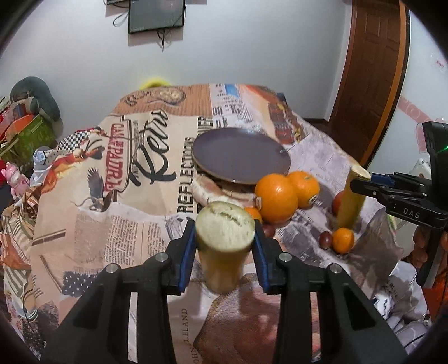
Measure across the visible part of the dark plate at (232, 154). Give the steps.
Real size ≈ 18.9 cm
Opposite edges: (192, 147), (290, 165)
Size in the image = √((290 - 192)² + (165 - 147)²) = 100 px
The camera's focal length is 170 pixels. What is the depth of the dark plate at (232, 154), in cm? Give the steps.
Distance from the camera = focal length · real size / size in the image = 170 · 18.9 / 100 = 32.1 cm
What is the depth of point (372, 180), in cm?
17.5
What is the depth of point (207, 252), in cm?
9.4
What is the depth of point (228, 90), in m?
0.601
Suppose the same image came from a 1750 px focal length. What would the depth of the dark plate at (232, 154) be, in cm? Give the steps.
Distance from the camera = focal length · real size / size in the image = 1750 · 18.9 / 100 = 330.8 cm
